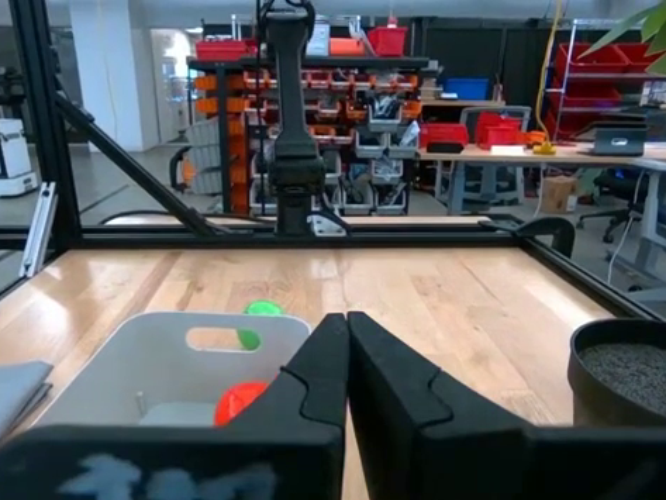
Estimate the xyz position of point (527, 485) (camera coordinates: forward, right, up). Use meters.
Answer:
(0.037, 0.015, -0.019)

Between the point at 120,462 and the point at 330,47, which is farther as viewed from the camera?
the point at 330,47

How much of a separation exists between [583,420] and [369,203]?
203.0cm

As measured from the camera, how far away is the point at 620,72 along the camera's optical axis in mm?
3711

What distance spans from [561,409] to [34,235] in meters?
0.653

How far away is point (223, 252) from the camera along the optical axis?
0.685 m

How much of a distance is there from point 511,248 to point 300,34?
1.546 feet

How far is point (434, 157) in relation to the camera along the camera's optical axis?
216.9cm

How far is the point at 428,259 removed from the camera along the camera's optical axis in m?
0.676

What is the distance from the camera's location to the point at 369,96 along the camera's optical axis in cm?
206.9

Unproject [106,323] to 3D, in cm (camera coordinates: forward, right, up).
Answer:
(46.8, -24.3, -7.8)

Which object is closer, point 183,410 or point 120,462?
point 120,462

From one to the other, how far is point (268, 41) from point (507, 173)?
8.413 feet

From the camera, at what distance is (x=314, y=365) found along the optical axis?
7.5 centimetres

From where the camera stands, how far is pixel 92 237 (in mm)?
679

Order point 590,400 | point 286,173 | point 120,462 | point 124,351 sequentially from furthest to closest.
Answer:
point 286,173 → point 124,351 → point 590,400 → point 120,462

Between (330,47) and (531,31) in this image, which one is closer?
(330,47)

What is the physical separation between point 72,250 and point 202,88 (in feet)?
6.412

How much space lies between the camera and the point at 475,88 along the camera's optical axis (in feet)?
11.941

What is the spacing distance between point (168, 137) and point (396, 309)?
471.0 cm

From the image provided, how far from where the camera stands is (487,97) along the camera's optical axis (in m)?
3.665

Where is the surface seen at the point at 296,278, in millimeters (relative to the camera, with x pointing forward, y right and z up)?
(601, -50, -37)

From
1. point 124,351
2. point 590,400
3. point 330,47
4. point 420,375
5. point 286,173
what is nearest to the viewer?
point 420,375
